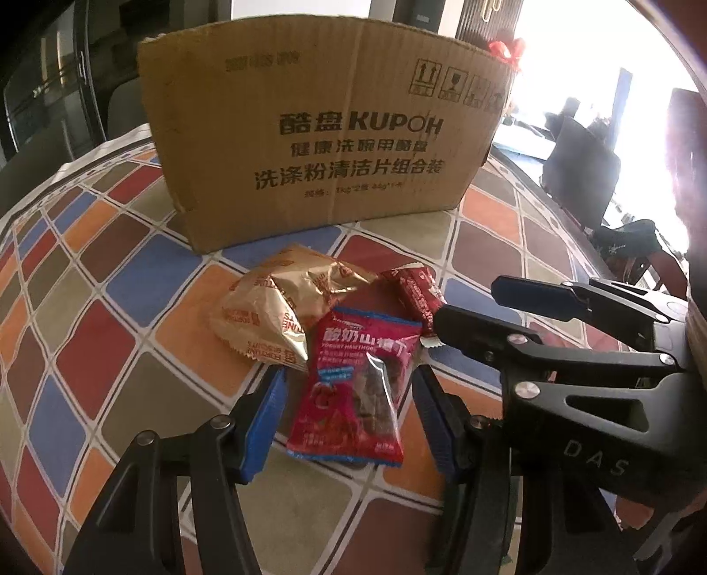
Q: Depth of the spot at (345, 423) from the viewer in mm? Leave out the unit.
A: 115
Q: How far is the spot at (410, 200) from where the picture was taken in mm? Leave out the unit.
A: 202
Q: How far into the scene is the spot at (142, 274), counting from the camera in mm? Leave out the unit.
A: 157
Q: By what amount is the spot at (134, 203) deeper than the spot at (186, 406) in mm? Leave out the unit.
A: 81
